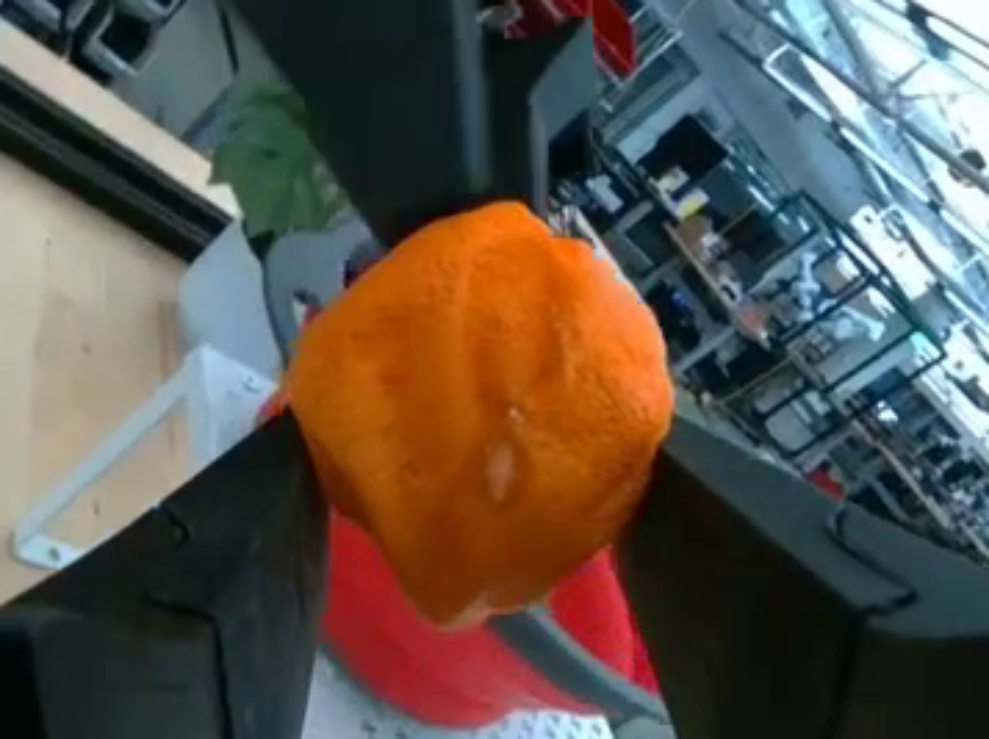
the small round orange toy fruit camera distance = 8.4 centimetres.
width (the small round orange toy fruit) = 3.6 centimetres.
